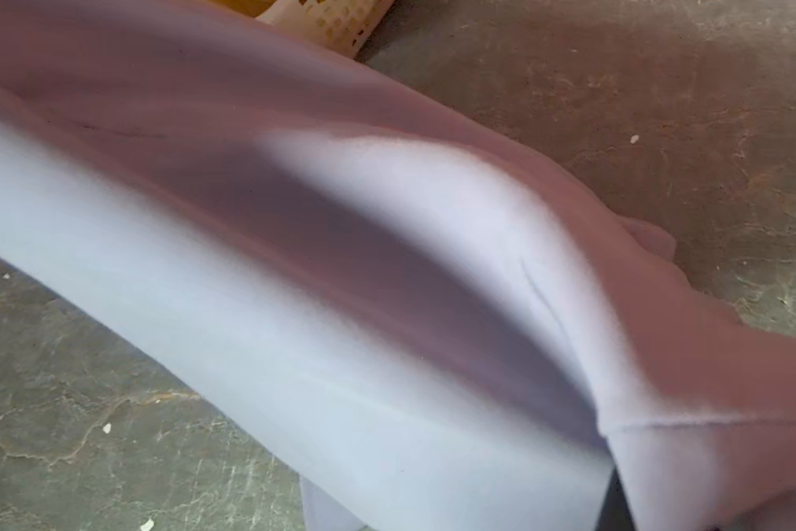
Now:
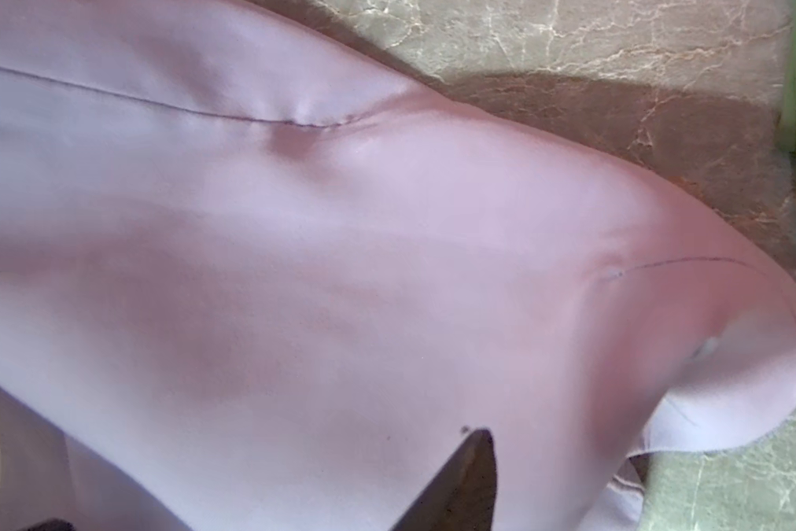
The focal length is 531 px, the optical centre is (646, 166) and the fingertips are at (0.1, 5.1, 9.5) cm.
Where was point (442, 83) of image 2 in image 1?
[628, 120]
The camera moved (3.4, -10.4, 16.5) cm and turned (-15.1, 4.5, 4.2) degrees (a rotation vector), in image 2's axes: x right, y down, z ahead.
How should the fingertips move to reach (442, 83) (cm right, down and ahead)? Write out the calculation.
In image 1: (628, 120)
Lens distortion: small
Without the rotation = (628, 120) rotated by (15.1, -4.5, -4.2) degrees = (575, -25)
Shift in x = 575 − 442 = 133 px
Pixels from centre = 575 − 646 = -71 px
Depth = (focal length × move right − pixels from centre × move ahead) ÷ shift = (531 × 3.4 − (-71) × 16.5) ÷ 133 = (1805.4 − (-1171.5)) ÷ 133 = 2976.9 ÷ 133 = 22.4 cm
Right of the camera ≈ -8.6 cm
Down from the camera ≈ -3.2 cm
Offset = (right, down, depth) − fingertips = (-8.6, -3.2, 22.4) − (0.1, 5.1, 9.5) = (-8.7, -8.3, 12.9) cm
Would the fingertips close on that exact spot? no
